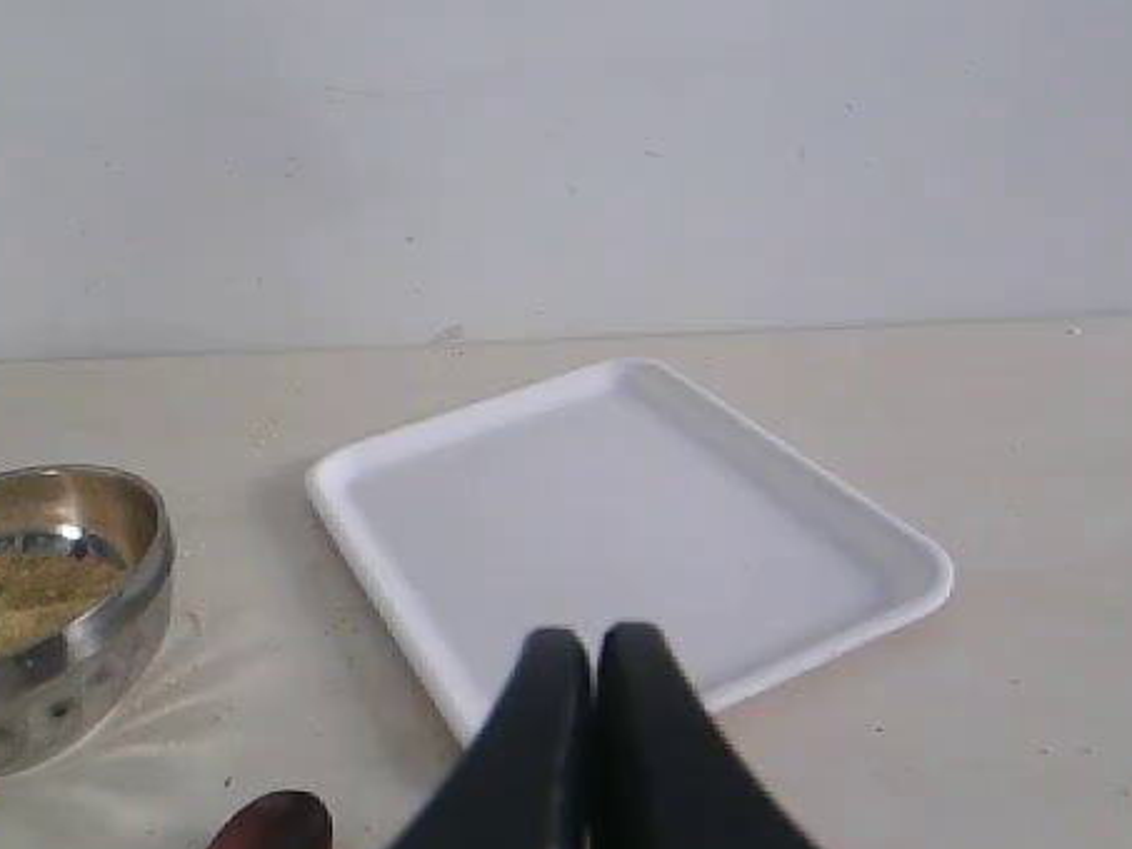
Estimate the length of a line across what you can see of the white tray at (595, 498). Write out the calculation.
Physical size ~ 19.7 cm
Opposite edges: (389, 623), (836, 478)
Apparent size = sqrt((836 - 389)**2 + (623 - 478)**2) = 470 px
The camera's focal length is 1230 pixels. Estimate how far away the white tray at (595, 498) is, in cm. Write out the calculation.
Distance = focal length * physical size / apparent size = 1230 * 19.7 / 470 = 51.6 cm
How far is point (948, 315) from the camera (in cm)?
66.9
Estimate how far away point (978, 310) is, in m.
0.67
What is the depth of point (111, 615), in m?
0.41
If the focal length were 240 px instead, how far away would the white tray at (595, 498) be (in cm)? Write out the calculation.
Distance = focal length * physical size / apparent size = 240 * 19.7 / 470 = 10.1 cm
